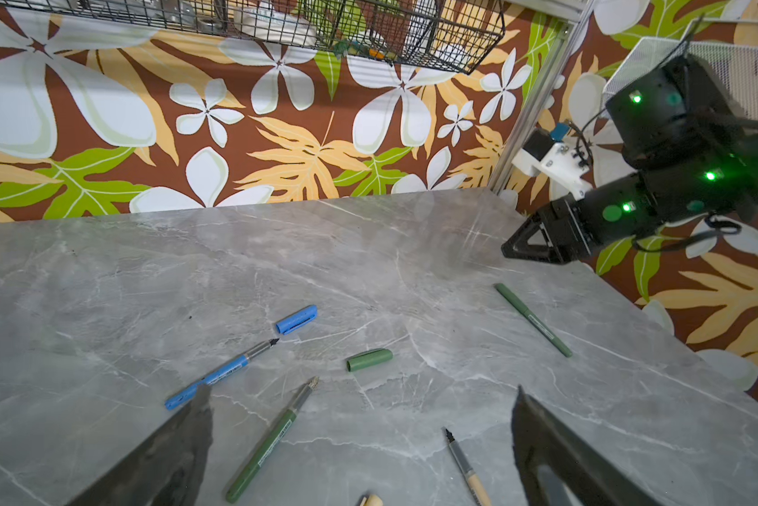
Input: If the gripper moves 7.2 centimetres in the direction it points, is it still short of the blue pen, or not?
Output: yes
Input: By how much, and which way, is the blue pen off to the side of the gripper? A rough figure will do.
Output: 14 centimetres left
Input: How far does the TCP still need to travel forward to reach the level of the green cap seen at (373, 357)? A rough figure will do.
Output: 21 centimetres
Input: Does the green cap seen at (373, 357) appear on the left or right relative to the tool tip?
Output: right
